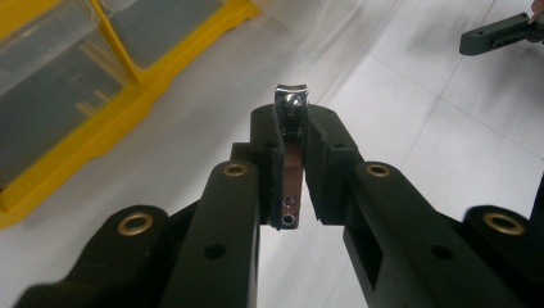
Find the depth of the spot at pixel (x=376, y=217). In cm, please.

Looks like 6.5 cm.

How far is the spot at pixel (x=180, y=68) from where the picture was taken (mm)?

About 239 mm from the camera.

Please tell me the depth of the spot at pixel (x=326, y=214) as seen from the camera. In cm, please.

It's 9.0 cm away.

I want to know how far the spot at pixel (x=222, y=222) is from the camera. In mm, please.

About 60 mm.

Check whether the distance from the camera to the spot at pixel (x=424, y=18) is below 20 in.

Yes.

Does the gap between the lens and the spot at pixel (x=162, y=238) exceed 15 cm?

No.

